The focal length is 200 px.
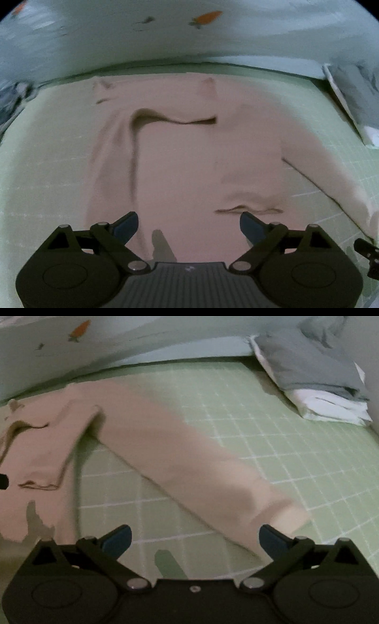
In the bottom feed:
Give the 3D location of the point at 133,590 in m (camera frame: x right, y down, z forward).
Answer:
(-0.017, 0.036, 0.050)

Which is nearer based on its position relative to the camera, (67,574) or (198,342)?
(67,574)

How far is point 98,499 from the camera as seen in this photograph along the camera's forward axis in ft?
0.661

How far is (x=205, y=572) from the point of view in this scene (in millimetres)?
154

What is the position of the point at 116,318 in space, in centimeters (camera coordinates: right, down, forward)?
(-17.1, -34.8, 33.0)

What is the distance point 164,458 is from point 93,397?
0.841ft

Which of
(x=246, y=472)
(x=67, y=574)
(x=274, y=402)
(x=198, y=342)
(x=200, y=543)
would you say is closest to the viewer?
(x=67, y=574)

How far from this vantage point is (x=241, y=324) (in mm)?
410

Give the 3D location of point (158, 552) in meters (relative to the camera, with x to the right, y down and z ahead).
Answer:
(-0.028, 0.075, 0.165)

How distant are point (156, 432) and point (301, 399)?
0.914ft

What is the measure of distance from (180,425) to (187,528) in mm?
167

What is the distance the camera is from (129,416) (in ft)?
1.023

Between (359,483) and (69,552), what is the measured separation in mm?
370

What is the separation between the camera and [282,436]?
0.292 meters

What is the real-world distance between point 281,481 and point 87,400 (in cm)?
39.1

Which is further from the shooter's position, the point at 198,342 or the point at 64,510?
the point at 198,342

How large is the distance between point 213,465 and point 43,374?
1.799ft

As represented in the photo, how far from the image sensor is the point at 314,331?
0.363 metres

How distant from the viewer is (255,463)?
247 mm

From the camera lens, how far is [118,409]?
32.8 centimetres

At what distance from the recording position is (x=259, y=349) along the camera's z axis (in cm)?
44.7

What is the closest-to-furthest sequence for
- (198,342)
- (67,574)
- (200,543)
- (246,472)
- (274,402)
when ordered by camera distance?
(67,574) → (200,543) → (246,472) → (274,402) → (198,342)
